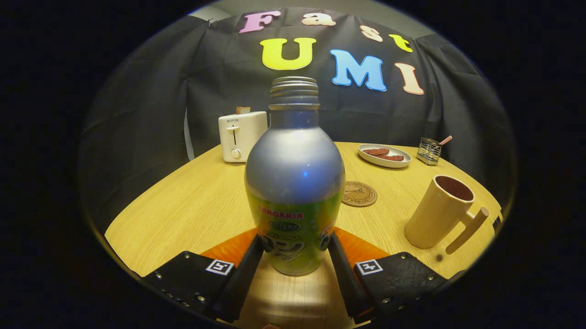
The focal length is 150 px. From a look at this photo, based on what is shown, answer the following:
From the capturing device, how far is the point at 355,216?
0.723 feet

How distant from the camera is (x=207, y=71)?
526 millimetres

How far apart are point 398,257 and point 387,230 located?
0.144 metres

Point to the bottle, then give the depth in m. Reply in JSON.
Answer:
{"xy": [294, 183], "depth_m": 0.073}

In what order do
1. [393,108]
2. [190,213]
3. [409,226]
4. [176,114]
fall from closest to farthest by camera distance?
[409,226] → [190,213] → [176,114] → [393,108]

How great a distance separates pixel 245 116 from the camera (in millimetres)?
341

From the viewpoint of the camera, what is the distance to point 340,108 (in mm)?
665

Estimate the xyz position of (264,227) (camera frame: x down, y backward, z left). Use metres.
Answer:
(0.045, -0.093, 0.023)

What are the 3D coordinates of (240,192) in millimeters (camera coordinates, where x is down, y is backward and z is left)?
(50, -285, 115)

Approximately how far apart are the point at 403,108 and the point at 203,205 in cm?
103.0

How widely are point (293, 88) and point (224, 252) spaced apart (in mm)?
135

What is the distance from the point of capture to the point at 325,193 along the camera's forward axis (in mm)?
78

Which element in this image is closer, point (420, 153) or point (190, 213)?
point (190, 213)

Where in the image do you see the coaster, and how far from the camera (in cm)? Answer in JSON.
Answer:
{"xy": [359, 193], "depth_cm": 27.3}

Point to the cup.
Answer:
(442,213)

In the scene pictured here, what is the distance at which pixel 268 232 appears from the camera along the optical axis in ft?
0.307

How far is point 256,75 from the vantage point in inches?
22.72

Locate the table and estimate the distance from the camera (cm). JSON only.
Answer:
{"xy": [192, 205], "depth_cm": 23.3}

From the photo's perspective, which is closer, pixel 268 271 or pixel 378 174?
pixel 268 271

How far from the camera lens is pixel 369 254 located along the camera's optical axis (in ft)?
0.276

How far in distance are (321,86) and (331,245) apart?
747 mm
